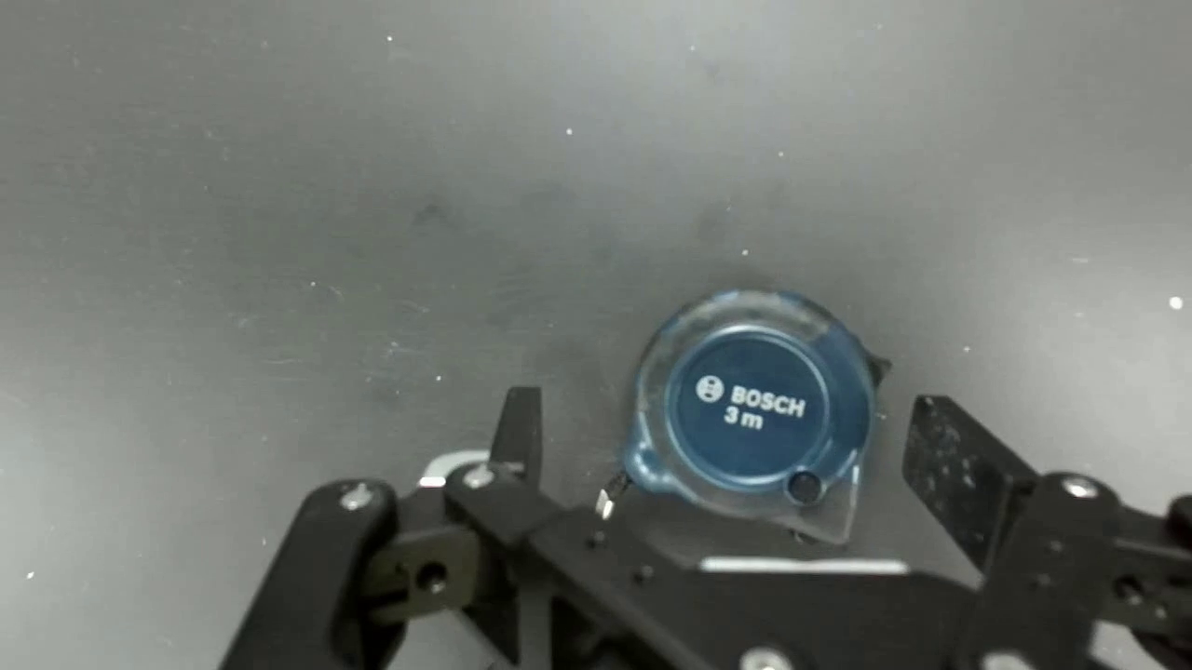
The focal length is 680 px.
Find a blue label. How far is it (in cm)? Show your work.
Position in the image: (747, 387)
Opposite edges: (689, 459), (805, 356)
Apparent size = sqrt((805 - 689)**2 + (459 - 356)**2) = 155 px
Real size ~ 3.9 cm
Depth = focal length * real size / apparent size = 680 * 3.9 / 155 = 17.1 cm
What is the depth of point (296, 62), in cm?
23.0
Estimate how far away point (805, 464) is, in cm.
16.8
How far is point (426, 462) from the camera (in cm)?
22.7
